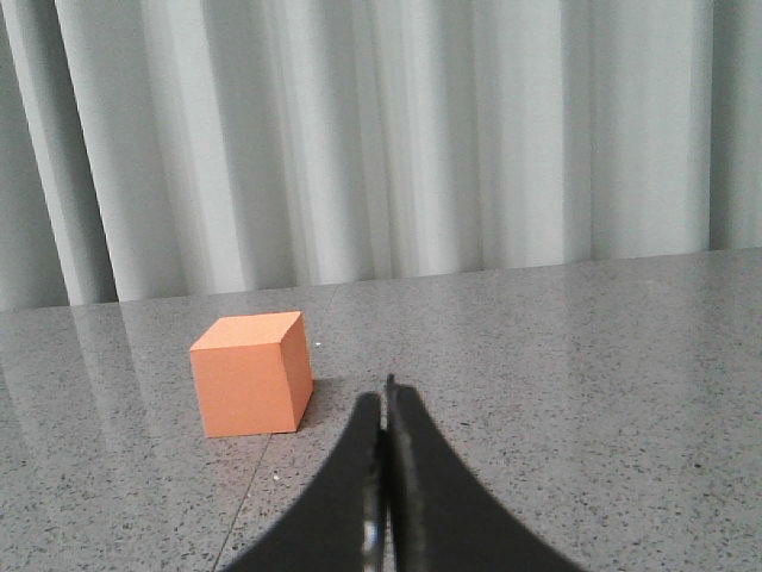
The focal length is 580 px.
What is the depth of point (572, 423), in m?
0.358
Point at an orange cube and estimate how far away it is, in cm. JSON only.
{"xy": [250, 360], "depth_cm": 37.2}
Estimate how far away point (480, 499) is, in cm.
7.5
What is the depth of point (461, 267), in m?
0.728
